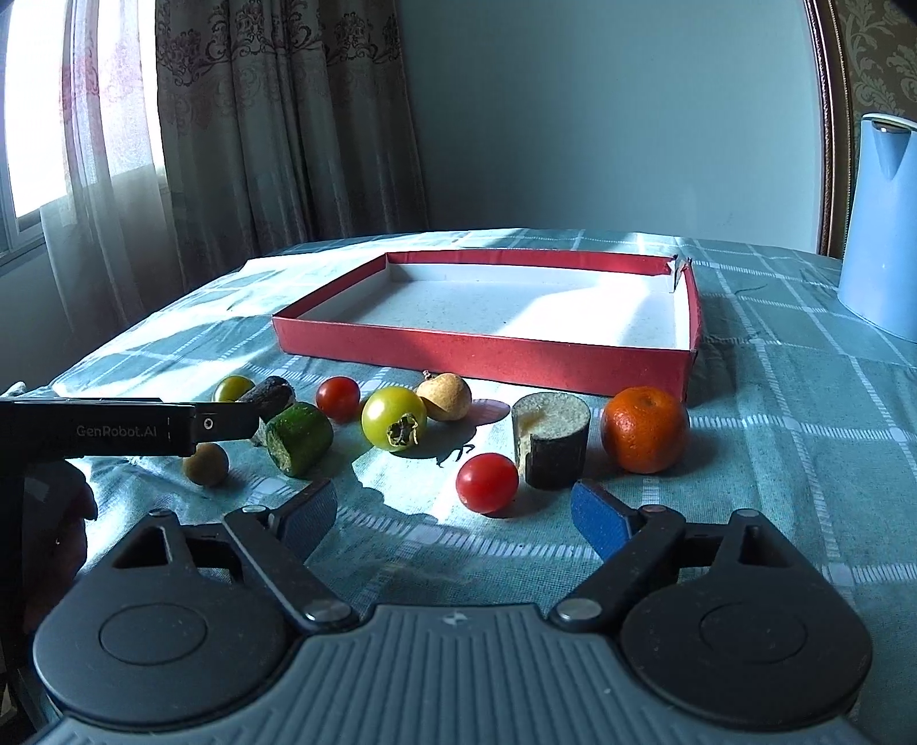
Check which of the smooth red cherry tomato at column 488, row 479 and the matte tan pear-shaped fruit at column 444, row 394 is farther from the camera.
the matte tan pear-shaped fruit
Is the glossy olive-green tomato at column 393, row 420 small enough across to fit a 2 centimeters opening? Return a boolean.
false
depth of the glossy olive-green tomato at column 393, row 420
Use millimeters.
approx. 210 millimeters
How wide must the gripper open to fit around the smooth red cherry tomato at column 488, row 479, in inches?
approx. 1.0 inches
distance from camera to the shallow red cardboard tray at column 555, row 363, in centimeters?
approx. 24.2 centimeters
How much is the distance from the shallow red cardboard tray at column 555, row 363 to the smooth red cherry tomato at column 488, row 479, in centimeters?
approx. 9.6 centimeters
